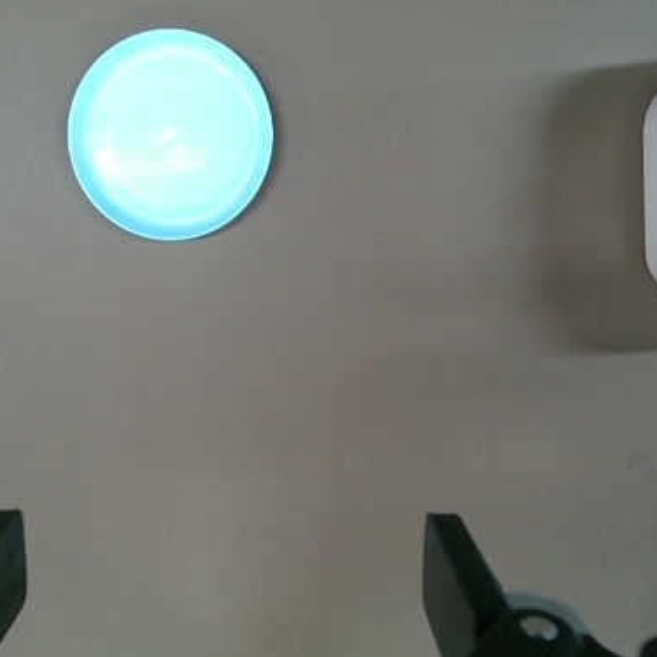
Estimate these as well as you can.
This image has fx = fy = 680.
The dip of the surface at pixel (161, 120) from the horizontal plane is 1 deg.
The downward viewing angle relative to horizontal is 79 deg.
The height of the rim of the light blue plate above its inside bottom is 1 cm.
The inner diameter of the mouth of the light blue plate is 17 cm.
